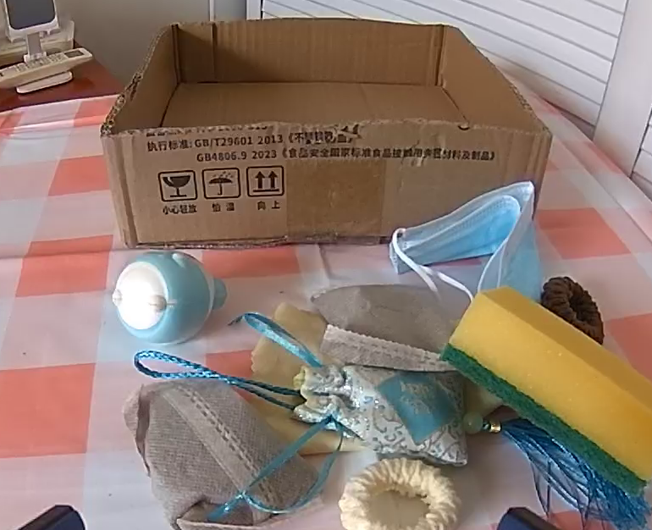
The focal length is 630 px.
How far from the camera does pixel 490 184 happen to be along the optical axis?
362 millimetres

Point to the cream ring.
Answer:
[399,504]

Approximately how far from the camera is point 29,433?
0.260m

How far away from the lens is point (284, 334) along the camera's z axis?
29.1cm

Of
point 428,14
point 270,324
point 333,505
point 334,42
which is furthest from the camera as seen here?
point 428,14

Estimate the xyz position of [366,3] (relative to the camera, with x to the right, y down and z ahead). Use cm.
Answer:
(5.9, -37.4, 84.5)

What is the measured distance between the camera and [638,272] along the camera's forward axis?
0.380 meters

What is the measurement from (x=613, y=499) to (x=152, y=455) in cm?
19.7

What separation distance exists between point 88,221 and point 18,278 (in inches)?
2.66

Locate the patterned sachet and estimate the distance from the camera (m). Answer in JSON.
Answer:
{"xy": [384, 417], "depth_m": 0.247}

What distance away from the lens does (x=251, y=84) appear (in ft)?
1.818

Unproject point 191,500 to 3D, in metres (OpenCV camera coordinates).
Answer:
(-0.051, 0.088, 0.222)

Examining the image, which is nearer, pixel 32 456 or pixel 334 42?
pixel 32 456

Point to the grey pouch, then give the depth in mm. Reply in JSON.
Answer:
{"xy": [207, 460], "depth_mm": 229}

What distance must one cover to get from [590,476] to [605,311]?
123 mm

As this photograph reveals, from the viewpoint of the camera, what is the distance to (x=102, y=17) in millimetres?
991

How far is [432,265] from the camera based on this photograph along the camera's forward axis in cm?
35.2

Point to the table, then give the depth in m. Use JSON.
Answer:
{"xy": [29, 311], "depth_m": 0.323}

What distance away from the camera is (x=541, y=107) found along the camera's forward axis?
594mm

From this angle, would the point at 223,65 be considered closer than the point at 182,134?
No

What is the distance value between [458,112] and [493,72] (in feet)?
0.298
